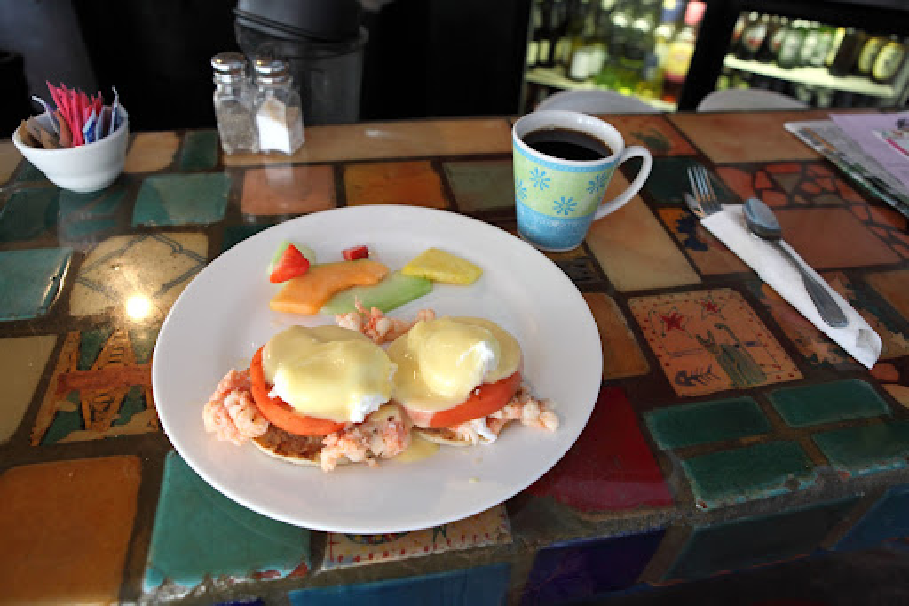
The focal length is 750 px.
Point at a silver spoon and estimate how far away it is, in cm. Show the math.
Pixel: (774, 237)
Endpoints: (746, 199), (842, 326)
Apparent size = √((842 - 746)² + (326 - 199)²) = 159 px
True size ≈ 13.1 cm
Distance from the camera = focal length × true size / apparent size = 750 × 13.1 / 159 = 61.8 cm
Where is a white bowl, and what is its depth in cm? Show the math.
Pixel: (80, 159)
Endpoints: (29, 160), (125, 157)
Apparent size = √((125 - 29)² + (160 - 157)²) = 96 px
True size ≈ 7.9 cm
Distance from the camera = focal length × true size / apparent size = 750 × 7.9 / 96 = 61.7 cm
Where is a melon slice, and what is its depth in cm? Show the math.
Pixel: (325, 285)
Endpoints: (268, 304), (382, 263)
Apparent size = √((382 - 268)² + (304 - 263)²) = 121 px
True size ≈ 8.6 cm
Distance from the camera = focal length × true size / apparent size = 750 × 8.6 / 121 = 53.3 cm
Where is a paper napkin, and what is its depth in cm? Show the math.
Pixel: (792, 283)
Endpoints: (709, 215), (877, 356)
Apparent size = √((877 - 709)² + (356 - 215)²) = 219 px
True size ≈ 17.2 cm
Distance from the camera = focal length × true size / apparent size = 750 × 17.2 / 219 = 58.9 cm
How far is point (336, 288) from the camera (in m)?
0.543
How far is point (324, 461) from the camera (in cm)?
41.9
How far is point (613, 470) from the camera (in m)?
0.454
